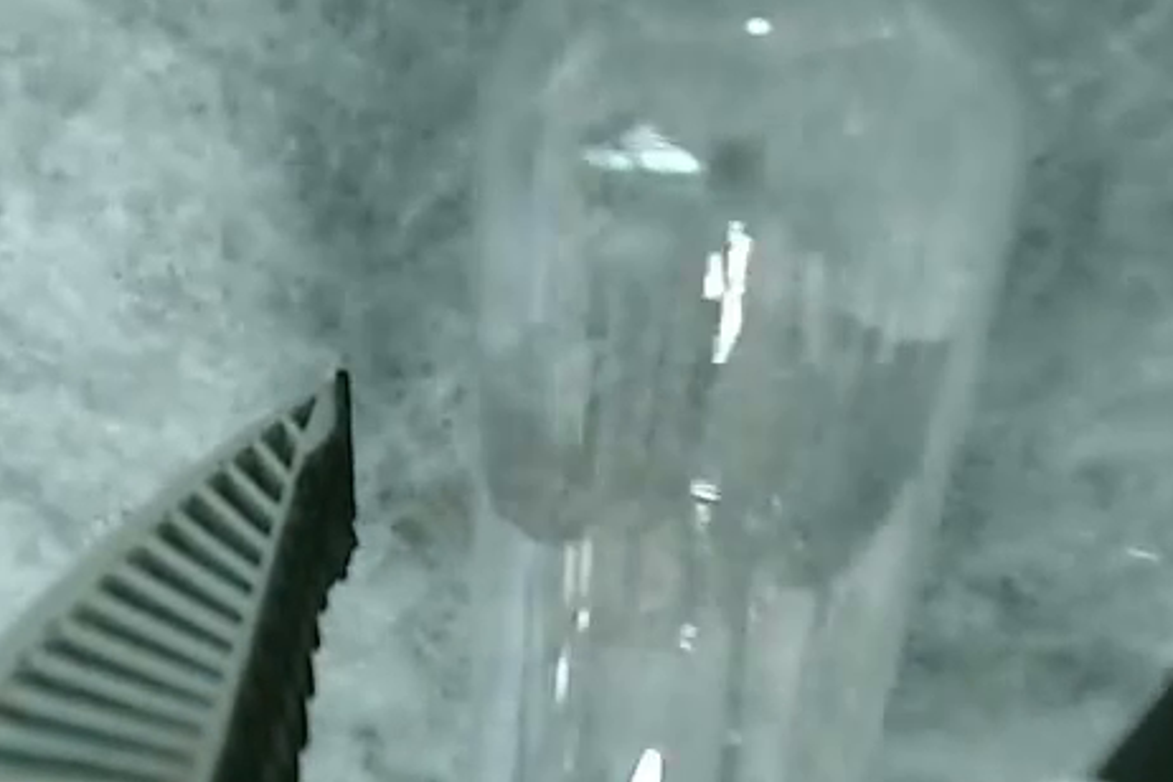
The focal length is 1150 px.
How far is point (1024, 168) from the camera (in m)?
0.12
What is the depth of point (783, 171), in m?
0.12
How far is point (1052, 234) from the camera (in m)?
0.13
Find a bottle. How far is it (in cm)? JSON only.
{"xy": [750, 166], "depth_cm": 11.7}
